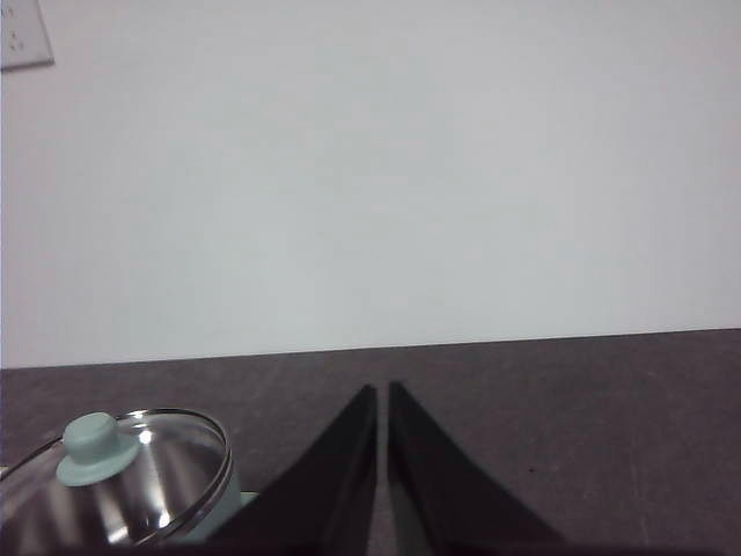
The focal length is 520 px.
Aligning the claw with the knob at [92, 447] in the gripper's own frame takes 18 cm to the left and 14 cm down.
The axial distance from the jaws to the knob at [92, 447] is 16 cm.
